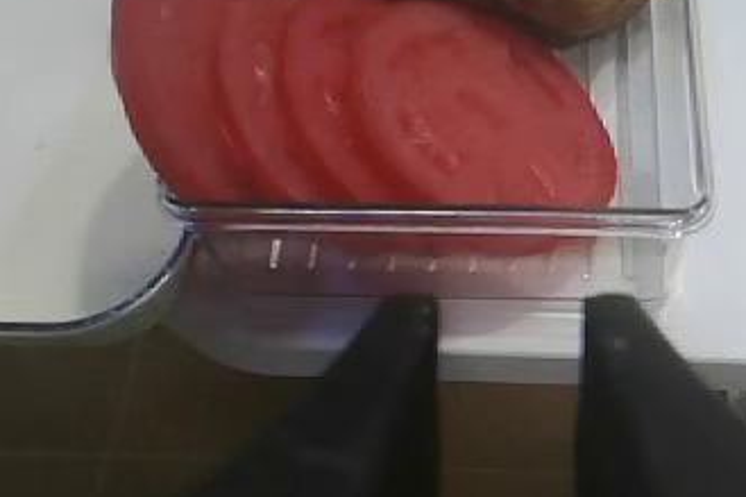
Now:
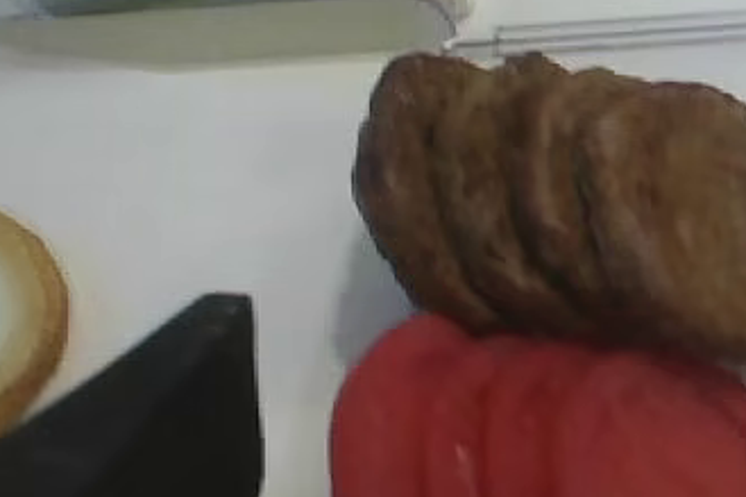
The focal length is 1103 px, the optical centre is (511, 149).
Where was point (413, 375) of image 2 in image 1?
out of view
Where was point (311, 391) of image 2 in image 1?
hidden
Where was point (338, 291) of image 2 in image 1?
out of view
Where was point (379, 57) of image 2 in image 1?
out of view
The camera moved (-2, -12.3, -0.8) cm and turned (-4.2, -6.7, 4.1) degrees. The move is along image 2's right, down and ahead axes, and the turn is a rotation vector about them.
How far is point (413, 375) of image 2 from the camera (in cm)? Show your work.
Same point in image 1: out of view, so can't triangulate
Depth ≈ 29.9 cm
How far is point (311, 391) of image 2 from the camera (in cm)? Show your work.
Same point in image 1: hidden, so can't triangulate
Depth ≈ 36.6 cm
